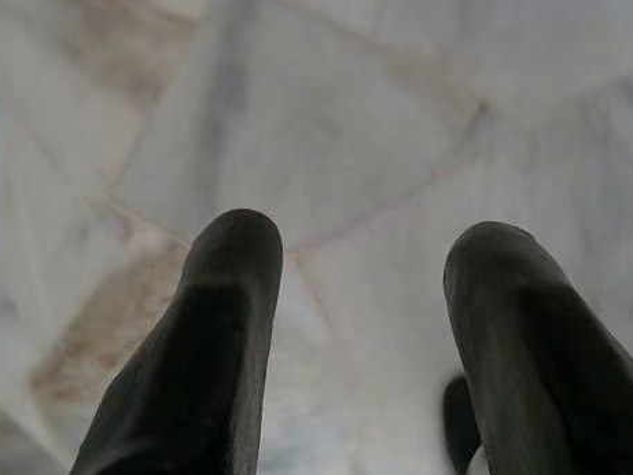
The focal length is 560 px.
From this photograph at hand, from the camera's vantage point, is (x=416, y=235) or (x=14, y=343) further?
(x=14, y=343)

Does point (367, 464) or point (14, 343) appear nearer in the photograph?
point (367, 464)

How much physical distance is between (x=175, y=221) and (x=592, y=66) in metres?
0.51

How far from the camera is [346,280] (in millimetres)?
648

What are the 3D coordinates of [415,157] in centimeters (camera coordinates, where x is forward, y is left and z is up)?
(64.1, -11.3, 9.2)

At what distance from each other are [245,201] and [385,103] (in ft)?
0.66

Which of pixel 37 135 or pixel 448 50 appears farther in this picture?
pixel 37 135

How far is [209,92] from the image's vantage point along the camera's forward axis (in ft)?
2.21

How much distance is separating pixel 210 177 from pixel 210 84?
11.3 cm

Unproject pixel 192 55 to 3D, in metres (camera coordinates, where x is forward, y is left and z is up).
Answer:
(0.679, 0.150, 0.221)

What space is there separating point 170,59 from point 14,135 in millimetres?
236

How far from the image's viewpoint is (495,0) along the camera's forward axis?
634 mm

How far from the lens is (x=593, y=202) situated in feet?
2.02

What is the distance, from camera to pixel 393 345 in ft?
2.10

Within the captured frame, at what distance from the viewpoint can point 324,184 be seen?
65.3cm

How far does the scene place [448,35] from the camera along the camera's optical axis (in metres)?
0.64

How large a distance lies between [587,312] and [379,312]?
1.892ft

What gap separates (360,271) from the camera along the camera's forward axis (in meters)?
0.65

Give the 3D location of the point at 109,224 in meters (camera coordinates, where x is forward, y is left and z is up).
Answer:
(0.689, 0.254, 0.016)

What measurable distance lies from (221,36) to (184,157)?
0.502 feet

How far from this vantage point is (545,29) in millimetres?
626
